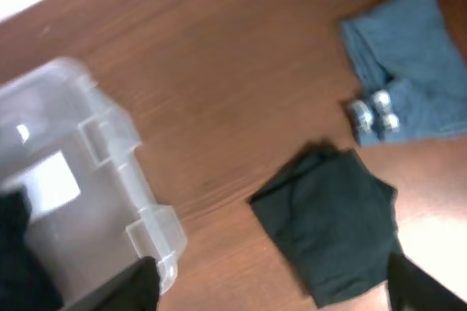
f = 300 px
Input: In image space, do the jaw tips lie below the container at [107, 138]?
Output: Yes.
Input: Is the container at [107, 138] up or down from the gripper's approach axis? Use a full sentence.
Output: In the gripper's own frame, pointing straight at the container at [107, 138] requires the gripper to move down.
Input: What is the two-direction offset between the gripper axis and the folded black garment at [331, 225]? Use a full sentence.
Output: To center the folded black garment at [331, 225] on the tool axis, the gripper moves 9.6 cm right and 17.7 cm down.
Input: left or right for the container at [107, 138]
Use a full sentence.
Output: With the gripper as reference, the container at [107, 138] sits to the left.
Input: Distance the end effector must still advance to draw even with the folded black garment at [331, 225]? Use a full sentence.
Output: Projected onto the approach axis, the distance from the fingertips to the folded black garment at [331, 225] comes to 26.9 cm.
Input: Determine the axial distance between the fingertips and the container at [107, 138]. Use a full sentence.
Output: The fingertips would draw even with the container at [107, 138] after a forward move of 23.8 cm.
